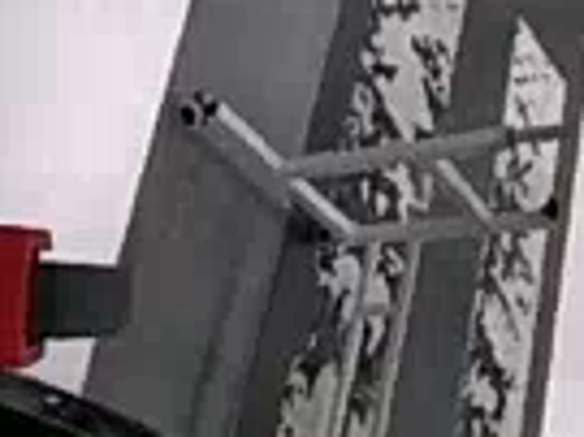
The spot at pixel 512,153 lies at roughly 2.85 m from the camera.
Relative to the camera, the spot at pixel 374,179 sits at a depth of 2.25 m.
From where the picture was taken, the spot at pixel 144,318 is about 1.60 m away.
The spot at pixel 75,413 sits 0.34 m from the camera.
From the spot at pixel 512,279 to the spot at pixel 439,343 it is 0.50 m.
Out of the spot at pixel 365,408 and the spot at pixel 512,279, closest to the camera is the spot at pixel 365,408.
